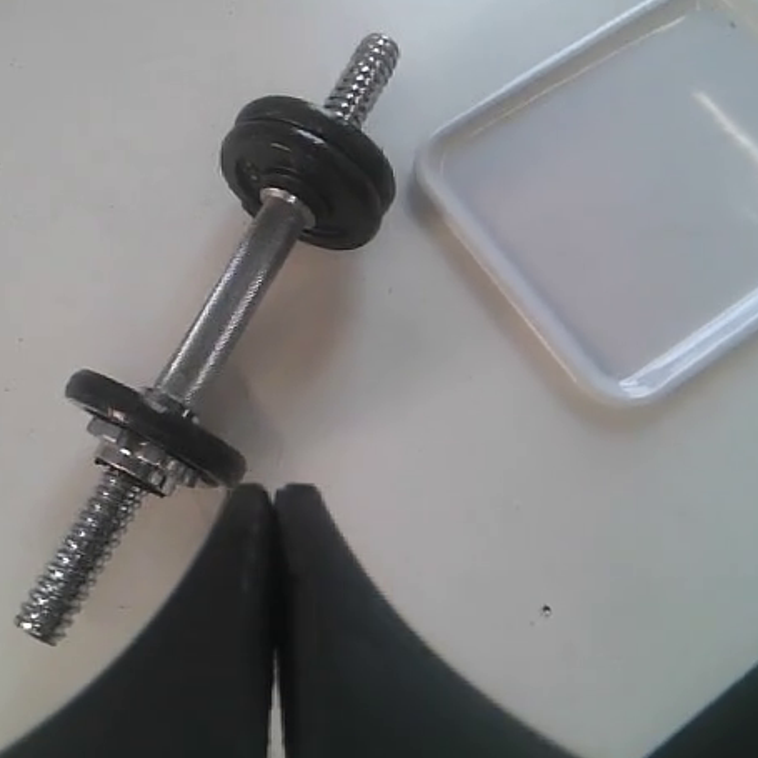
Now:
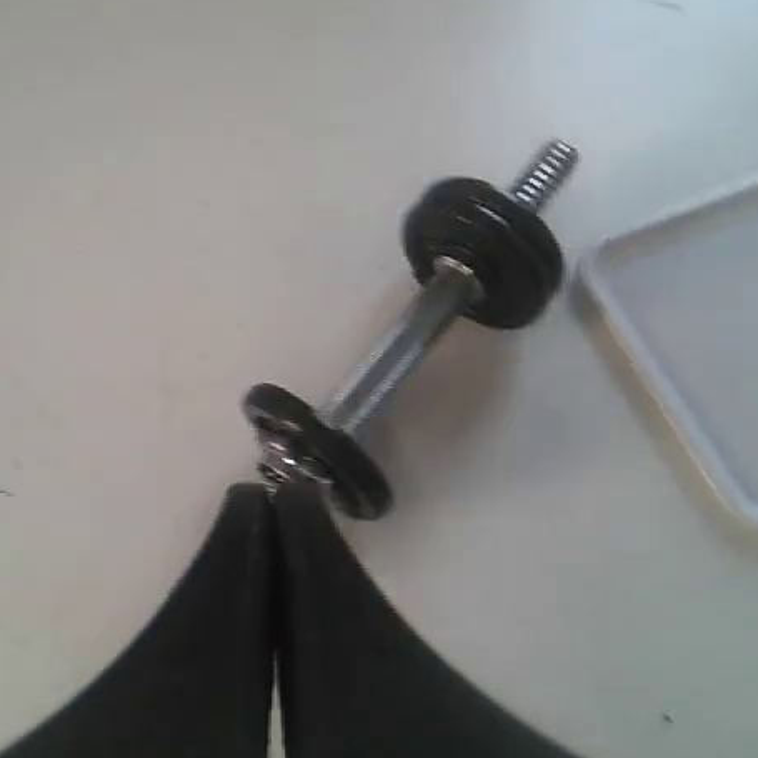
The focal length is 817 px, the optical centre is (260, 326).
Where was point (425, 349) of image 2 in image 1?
[260, 292]
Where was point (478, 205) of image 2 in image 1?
[295, 128]
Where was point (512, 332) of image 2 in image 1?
[351, 251]
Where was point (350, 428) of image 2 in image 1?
[188, 399]
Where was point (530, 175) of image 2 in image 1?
[350, 79]
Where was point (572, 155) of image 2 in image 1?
[391, 49]
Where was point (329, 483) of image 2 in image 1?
[172, 466]
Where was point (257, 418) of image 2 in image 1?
[85, 409]
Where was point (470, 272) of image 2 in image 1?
[298, 200]
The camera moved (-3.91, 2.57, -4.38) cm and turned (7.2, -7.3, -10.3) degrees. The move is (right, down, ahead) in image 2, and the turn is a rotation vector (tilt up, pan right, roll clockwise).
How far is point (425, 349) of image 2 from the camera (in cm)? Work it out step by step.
In image 1: (260, 292)
Lens distortion: small
With the camera's turn undone = (260, 292) rotated by (-7.2, 7.3, 10.3) degrees = (361, 405)
Parallax in x = 361 − 425 = -64 px
Pixels from centre = 361 − 260 = 101 px
Depth = (focal length × move right − pixels from centre × move ahead) ÷ parallax = (817 × (-3.91) − 101 × (-4.38)) ÷ (-64) = (-3194.47 − (-442.38)) ÷ (-64) = -2752.09 ÷ (-64) = 43.0 cm
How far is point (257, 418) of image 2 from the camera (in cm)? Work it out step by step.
In image 1: (85, 409)
Lens distortion: small
With the camera's turn undone = (85, 409) rotated by (-7.2, 7.3, 10.3) degrees = (168, 488)
Parallax in x = 168 − 257 = -89 px
Pixels from centre = 168 − 260 = -92 px
Depth = (focal length × move right − pixels from centre × move ahead) ÷ parallax = (817 × (-3.91) − (-92) × (-4.38)) ÷ (-89) = (-3194.47 − 402.96) ÷ (-89) = -3597.43 ÷ (-89) = 40.4 cm
